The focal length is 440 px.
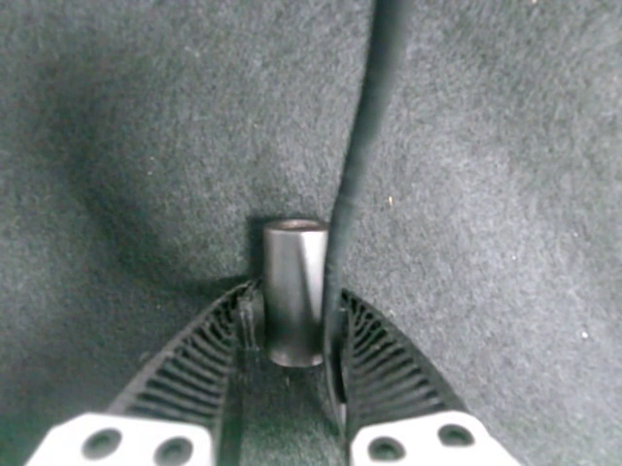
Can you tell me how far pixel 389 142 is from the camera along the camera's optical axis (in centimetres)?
14.8

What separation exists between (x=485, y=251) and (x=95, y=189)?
5.18 inches

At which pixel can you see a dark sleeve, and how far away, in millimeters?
(293, 292), 122 millimeters

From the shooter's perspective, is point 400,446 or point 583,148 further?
point 583,148

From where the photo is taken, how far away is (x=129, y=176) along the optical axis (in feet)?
0.46

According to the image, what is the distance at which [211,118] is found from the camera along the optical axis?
13.9 cm

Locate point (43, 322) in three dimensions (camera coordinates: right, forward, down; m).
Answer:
(-0.094, 0.147, 0.030)

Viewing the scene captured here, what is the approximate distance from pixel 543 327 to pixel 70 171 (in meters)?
0.17

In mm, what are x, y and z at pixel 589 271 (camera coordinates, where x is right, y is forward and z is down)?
(92, 152, 13)

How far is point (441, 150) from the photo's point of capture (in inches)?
5.85

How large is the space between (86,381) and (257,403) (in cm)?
5.8

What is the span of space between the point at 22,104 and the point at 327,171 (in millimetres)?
99

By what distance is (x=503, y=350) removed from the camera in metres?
0.16

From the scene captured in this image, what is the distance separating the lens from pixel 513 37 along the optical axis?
144 millimetres

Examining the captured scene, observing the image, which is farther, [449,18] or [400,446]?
[449,18]

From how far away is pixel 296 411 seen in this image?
151 mm

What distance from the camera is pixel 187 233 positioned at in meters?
0.14

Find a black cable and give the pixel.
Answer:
(368, 136)
